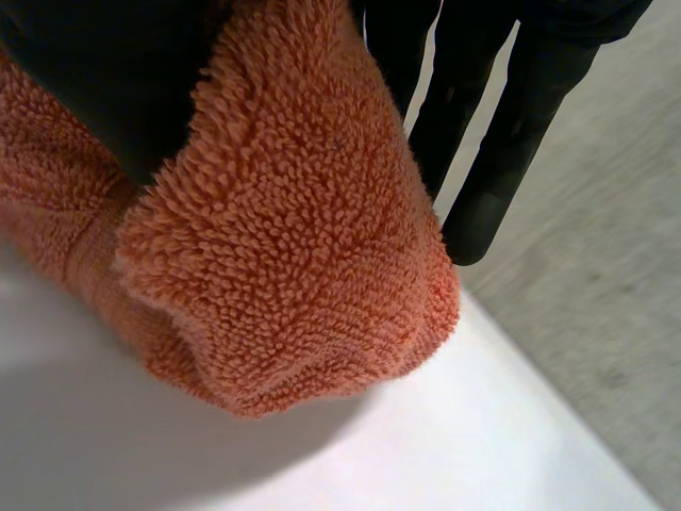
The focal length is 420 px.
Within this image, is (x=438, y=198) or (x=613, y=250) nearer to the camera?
(x=613, y=250)

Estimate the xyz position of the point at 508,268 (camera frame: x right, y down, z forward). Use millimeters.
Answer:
(264, 26, 645)

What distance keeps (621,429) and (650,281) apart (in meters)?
0.200

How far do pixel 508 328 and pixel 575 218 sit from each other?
188mm

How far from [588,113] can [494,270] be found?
26.7 centimetres

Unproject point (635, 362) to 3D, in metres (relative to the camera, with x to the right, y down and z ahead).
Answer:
(0.397, 0.147, 0.552)

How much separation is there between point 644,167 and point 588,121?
0.099 meters

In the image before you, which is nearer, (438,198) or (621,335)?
(621,335)

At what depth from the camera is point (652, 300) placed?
549 millimetres

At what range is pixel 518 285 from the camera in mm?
636

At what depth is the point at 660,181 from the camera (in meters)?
0.557

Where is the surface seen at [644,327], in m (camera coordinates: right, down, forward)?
(0.408, 0.100, 0.550)

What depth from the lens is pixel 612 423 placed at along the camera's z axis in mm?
558

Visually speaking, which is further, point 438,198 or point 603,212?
point 438,198

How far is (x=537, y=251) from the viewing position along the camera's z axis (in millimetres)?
626

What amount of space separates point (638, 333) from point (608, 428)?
13.4cm

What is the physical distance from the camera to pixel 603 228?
1.919ft

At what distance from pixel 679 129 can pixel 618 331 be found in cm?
28.1

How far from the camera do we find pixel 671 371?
532 mm

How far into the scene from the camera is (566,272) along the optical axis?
60.4cm

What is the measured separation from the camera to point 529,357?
61.3 cm
